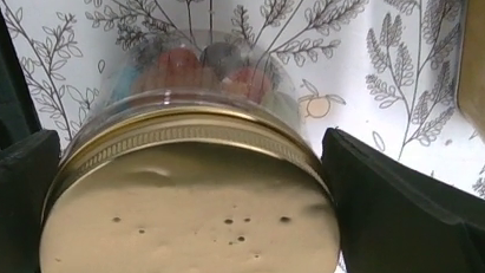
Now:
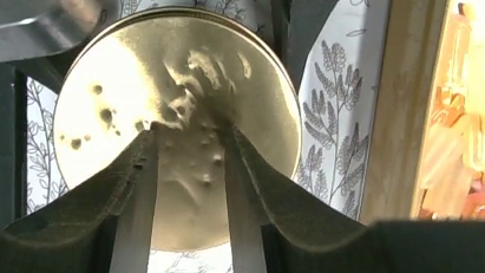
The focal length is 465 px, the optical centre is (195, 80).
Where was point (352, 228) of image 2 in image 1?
on the gripper
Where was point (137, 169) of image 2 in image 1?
on the gripper
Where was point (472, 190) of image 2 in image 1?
out of view
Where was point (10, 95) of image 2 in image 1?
out of view
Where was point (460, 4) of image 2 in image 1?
out of view
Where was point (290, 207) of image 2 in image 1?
on the gripper
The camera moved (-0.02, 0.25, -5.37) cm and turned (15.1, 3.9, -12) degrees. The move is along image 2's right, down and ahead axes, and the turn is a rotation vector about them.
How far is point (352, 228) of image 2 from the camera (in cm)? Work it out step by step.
Same point in image 1: it moves with the camera, so can't triangulate
Depth ~ 7.4 cm
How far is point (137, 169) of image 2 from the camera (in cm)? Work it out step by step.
Same point in image 1: it moves with the camera, so can't triangulate
Depth ~ 10.7 cm
